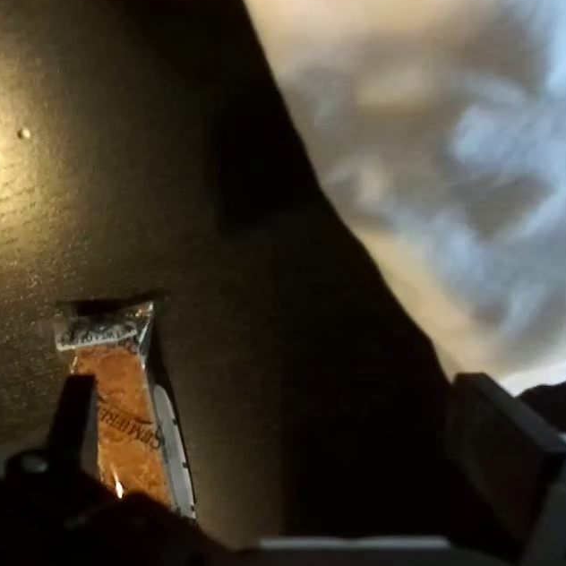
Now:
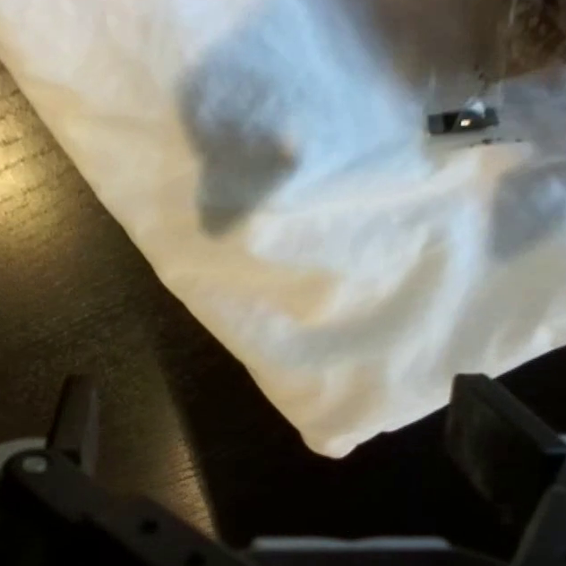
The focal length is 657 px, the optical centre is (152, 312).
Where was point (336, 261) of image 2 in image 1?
[546, 170]
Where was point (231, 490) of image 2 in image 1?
[320, 456]
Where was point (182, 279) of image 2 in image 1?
[350, 181]
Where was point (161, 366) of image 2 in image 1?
[281, 297]
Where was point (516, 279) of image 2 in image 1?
out of view
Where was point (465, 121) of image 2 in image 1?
out of view
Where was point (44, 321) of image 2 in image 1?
[163, 225]
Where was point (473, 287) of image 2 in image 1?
out of view
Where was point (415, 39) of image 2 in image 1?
out of view
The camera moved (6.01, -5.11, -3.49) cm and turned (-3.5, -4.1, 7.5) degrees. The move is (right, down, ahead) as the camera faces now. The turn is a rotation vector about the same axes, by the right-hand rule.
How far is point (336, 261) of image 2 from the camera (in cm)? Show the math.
Match in image 1: (546, 170)
Lens distortion: small
With the camera's turn undone = (546, 170) rotated by (3.5, 4.1, -7.5) degrees = (594, 63)
Parallax in x = 594 − 336 = 258 px
Pixels from centre = 594 − 152 = 442 px
Depth = (focal length × move right − pixels from centre × move ahead) / parallax = (657 × 6.01 − 442 × (-3.49)) / 258 = (3948.57 − (-1542.58)) / 258 = 5491.15 / 258 = 21.3 cm
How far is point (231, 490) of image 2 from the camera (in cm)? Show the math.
Match in image 1: (320, 456)
Lens distortion: small
With the camera's turn undone = (320, 456) rotated by (3.5, 4.1, -7.5) degrees = (384, 391)
Parallax in x = 384 − 231 = 153 px
Pixels from centre = 384 − 152 = 232 px
Depth = (focal length × move right − pixels from centre × move ahead) / parallax = (657 × 6.01 − 232 × (-3.49)) / 153 = (3948.57 − (-809.68)) / 153 = 4758.25 / 153 = 31.1 cm
